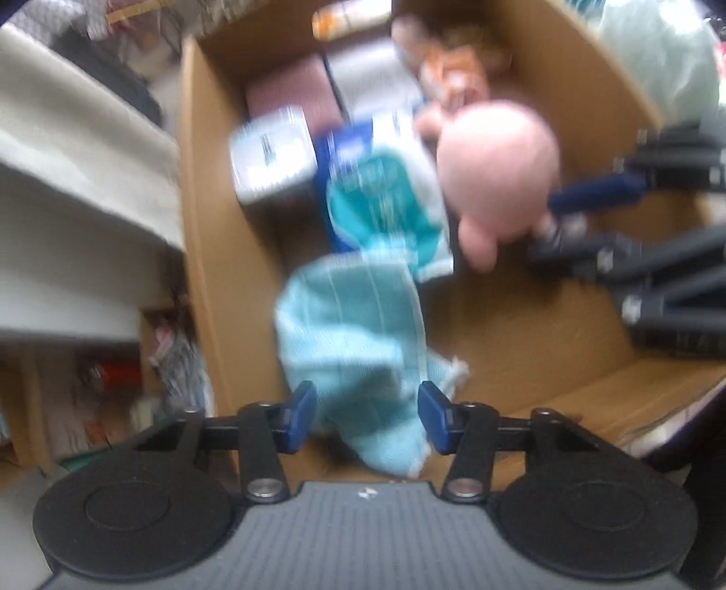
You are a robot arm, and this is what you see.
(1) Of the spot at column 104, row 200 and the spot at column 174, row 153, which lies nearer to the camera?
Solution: spot at column 104, row 200
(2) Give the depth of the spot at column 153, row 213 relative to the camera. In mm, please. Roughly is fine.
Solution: 611
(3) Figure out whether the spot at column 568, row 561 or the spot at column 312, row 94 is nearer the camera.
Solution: spot at column 568, row 561
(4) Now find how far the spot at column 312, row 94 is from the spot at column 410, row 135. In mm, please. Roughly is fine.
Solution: 107
